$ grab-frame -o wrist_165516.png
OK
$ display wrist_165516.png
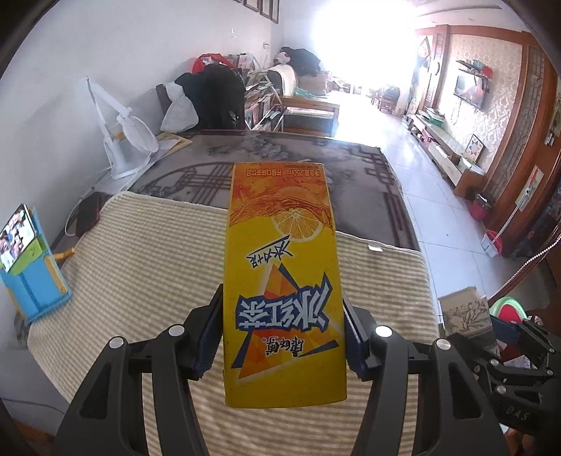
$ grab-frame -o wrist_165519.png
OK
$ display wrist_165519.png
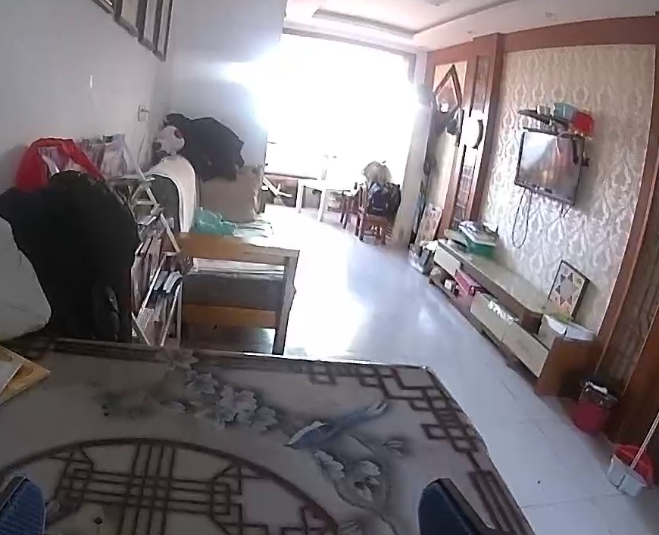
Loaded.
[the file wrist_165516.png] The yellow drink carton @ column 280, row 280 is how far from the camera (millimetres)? Depth: 96 mm.
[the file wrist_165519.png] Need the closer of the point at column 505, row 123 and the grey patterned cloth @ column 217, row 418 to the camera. Closer: the grey patterned cloth @ column 217, row 418
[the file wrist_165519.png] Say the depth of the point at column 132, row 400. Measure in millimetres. 565 mm.
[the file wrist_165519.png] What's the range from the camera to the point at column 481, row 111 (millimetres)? It's roughly 4022 mm from the lens.
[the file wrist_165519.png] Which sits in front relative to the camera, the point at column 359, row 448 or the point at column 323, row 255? The nearer one is the point at column 359, row 448.
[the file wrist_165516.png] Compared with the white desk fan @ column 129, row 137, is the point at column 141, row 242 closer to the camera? Yes.
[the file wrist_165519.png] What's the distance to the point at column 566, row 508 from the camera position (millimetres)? I'd say 1564 mm.
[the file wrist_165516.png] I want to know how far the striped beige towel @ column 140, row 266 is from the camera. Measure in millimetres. The striped beige towel @ column 140, row 266 sits about 319 mm away.
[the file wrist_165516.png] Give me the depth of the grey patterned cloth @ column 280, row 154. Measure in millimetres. Roughly 573 mm.
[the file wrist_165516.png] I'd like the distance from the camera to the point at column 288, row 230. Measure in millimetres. I'd say 106 mm.
